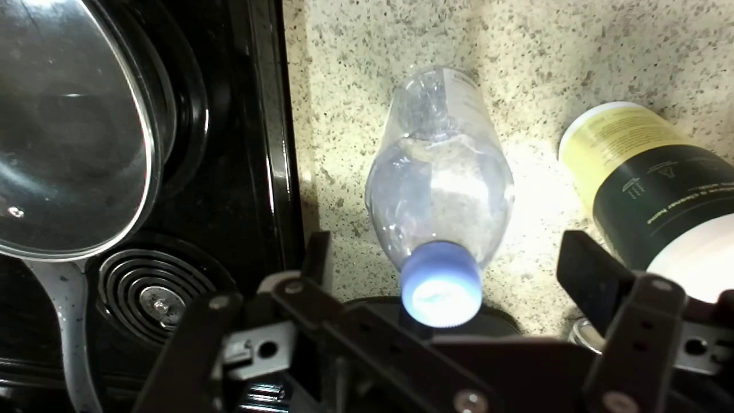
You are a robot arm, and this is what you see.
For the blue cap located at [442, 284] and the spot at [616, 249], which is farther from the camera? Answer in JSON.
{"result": "spot at [616, 249]"}
